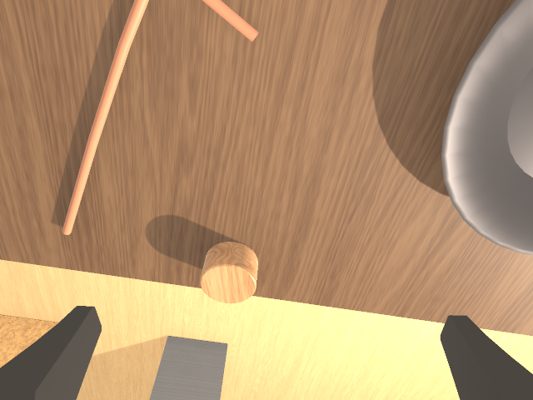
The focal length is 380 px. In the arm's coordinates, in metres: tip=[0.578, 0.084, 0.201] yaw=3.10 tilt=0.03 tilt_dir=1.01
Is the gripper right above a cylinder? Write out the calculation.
Cylinder: pixel (230, 272)
Going straight down, the gripper lands at: (277, 136)
Gap right in the image ≈ -0.027 m
Gap up in the image ≈ -0.082 m
Image right, in the arm's axes = (cos(yaw), sin(yaw)) = (cos(3.10), sin(3.10)) = (-0.999, 0.042)
Image up, in the arm's axes = (-sin(yaw), cos(yaw)) = (-0.042, -0.999)
Move = gap right · image right + gap up · image up = -0.027 · (-0.999, 0.042) + (-0.082) · (-0.042, -0.999) = (0.030, 0.081) m
Goal = tip + move = (0.578, 0.084) + (0.030, 0.081) = (0.608, 0.165) m
Distance to move = √(0.030² + 0.081²) = 0.086 m
Lined up (within 0.02 m)? 0.086 ≥ 0.02, so no
